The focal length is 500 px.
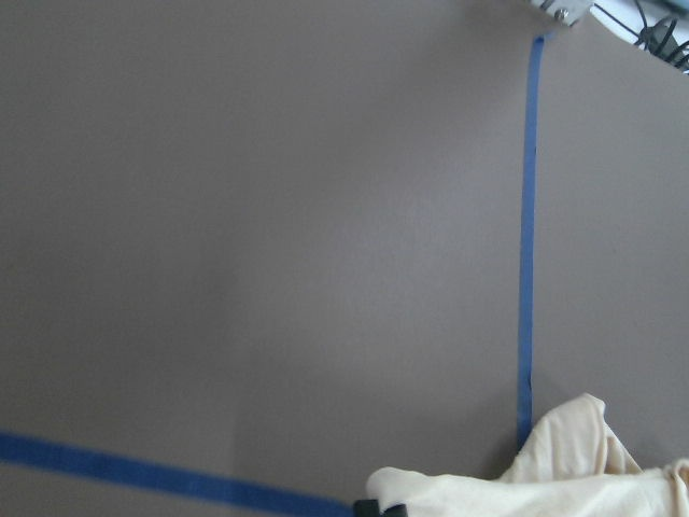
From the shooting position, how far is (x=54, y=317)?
21.1 centimetres

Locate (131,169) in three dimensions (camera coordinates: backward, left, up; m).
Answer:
(-0.245, 0.104, 0.045)

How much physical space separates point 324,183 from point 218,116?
2.67 inches

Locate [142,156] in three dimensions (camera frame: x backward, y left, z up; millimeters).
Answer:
(-249, 101, 52)

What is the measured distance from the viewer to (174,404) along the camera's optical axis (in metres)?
0.217

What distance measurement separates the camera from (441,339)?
0.900ft

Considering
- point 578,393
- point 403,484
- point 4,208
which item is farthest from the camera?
point 578,393

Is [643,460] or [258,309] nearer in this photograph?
[258,309]

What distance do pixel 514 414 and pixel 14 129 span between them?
288 mm

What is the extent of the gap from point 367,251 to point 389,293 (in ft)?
0.085

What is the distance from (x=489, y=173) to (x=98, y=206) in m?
0.233

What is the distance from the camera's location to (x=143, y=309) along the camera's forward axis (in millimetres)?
225

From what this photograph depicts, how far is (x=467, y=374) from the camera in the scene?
27.2 cm

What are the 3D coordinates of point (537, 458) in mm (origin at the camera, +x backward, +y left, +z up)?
(-260, -100, -102)

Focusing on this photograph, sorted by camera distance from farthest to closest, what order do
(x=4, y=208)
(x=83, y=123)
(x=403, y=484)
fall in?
(x=83, y=123) → (x=4, y=208) → (x=403, y=484)

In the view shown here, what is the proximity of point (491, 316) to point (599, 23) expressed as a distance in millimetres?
309

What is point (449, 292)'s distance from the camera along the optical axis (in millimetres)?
287

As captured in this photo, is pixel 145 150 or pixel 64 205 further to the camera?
pixel 145 150

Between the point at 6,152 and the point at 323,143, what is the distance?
0.156 meters

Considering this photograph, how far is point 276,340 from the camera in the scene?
242mm

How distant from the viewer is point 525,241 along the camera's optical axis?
0.321 meters

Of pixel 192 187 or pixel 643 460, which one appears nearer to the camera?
pixel 192 187

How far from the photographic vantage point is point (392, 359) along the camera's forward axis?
0.259 metres
